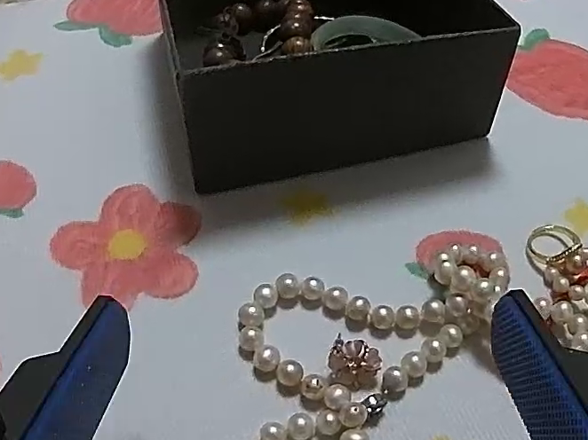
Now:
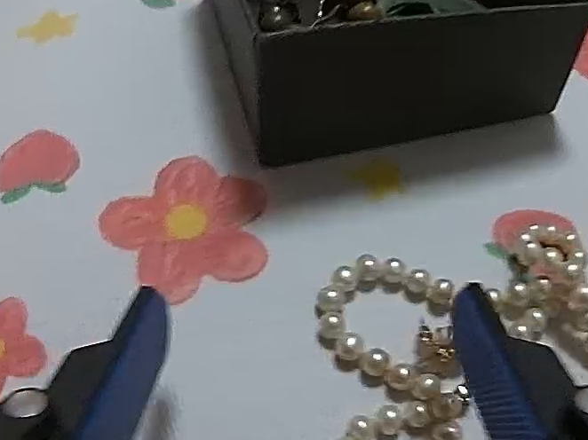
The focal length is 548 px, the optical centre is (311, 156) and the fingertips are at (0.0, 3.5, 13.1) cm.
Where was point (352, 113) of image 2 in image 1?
[280, 143]
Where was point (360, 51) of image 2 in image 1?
[290, 84]
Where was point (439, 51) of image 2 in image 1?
[367, 80]
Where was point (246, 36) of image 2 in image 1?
[173, 75]
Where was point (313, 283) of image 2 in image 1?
[237, 300]
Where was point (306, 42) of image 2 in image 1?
[234, 77]
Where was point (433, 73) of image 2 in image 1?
[356, 103]
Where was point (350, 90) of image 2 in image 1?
[275, 121]
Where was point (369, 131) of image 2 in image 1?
[298, 159]
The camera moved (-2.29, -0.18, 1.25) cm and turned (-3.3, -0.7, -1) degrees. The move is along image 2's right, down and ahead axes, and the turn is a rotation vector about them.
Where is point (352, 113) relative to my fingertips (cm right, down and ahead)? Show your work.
Same point in image 1: (280, 143)
Lens distortion: small
Without the rotation = (280, 143) rotated by (3.3, 0.7, 1) degrees = (287, 111)
Parallax in x = 287 - 352 = -65 px
Pixels from centre = 287 - 311 = -24 px
Depth = (focal length * move right - pixels from centre * move ahead) / parallax = (548 * (-2.29) - (-24) * 1.25) / (-65) = (-1254.92 - (-30)) / (-65) = -1224.92 / (-65) = 18.8 cm
Right of the camera = (x - centre x) * depth / focal length = (352 - 311) * 18.8 / 548 = 1.4 cm
Down from the camera = (y - centre y) * depth / focal length = (113 - 156) * 18.8 / 548 = -1.5 cm
Offset = (right, down, depth) - fingertips = (1.4, -1.5, 18.8) - (0.0, 3.5, 13.1) = (1.4, -5.0, 5.7) cm
Between the fingers? no
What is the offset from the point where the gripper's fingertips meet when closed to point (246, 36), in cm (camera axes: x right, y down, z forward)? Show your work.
Same point in image 1: (173, 75)
Lens distortion: small
Without the rotation = (173, 75) rotated by (3.3, 0.7, 1) degrees = (180, 40)
Parallax in x = 180 - 246 = -66 px
Pixels from centre = 180 - 311 = -131 px
Depth = (focal length * move right - pixels from centre * move ahead) / parallax = (548 * (-2.29) - (-131) * 1.25) / (-66) = (-1254.92 - (-163.75)) / (-66) = -1091.17 / (-66) = 16.5 cm
Right of the camera = (x - centre x) * depth / focal length = (246 - 311) * 16.5 / 548 = -2.0 cm
Down from the camera = (y - centre y) * depth / focal length = (36 - 156) * 16.5 / 548 = -3.6 cm
Offset = (right, down, depth) - fingertips = (-2.0, -3.6, 16.5) - (0.0, 3.5, 13.1) = (-2.0, -7.1, 3.4) cm
Between the fingers? no
